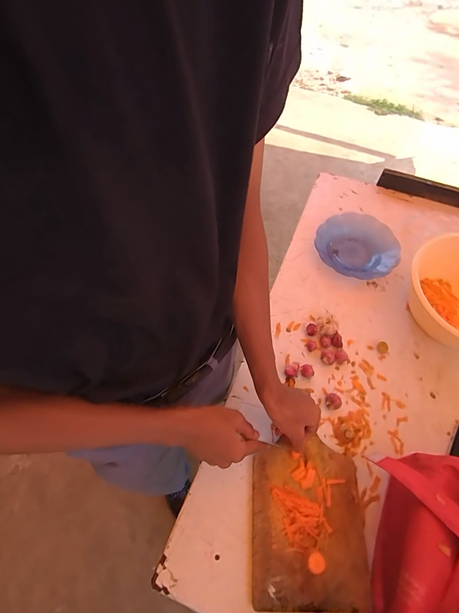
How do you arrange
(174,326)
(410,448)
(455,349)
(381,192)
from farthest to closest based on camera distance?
(381,192) → (455,349) → (410,448) → (174,326)

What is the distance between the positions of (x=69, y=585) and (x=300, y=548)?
1.011 m

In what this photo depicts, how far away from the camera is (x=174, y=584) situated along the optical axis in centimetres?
43.3

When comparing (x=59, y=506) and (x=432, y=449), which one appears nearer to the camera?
(x=432, y=449)

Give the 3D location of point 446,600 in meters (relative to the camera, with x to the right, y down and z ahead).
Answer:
(0.234, 0.318, 0.332)

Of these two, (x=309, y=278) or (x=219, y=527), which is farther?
(x=309, y=278)

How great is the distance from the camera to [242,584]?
0.432 m

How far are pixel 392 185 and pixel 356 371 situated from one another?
0.549 meters

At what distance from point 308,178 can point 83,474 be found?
202.5 cm

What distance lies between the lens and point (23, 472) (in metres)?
1.182

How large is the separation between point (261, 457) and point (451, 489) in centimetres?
25.6

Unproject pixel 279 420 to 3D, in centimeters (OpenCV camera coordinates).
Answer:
(7.1, 16.0, 43.2)

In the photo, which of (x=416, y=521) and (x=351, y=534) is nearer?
(x=416, y=521)

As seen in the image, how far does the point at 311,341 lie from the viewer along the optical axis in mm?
609

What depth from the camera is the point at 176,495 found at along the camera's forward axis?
1061 millimetres

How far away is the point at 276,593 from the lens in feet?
1.379

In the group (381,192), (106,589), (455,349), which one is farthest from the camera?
(106,589)

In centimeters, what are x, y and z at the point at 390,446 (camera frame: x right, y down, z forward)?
(27.4, 23.9, 52.3)

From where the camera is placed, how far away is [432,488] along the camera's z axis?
1.304 feet

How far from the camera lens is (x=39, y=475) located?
1.179 m

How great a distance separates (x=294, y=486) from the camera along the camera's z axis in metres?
0.478

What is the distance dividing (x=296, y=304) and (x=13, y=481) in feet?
4.174

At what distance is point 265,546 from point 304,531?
60mm
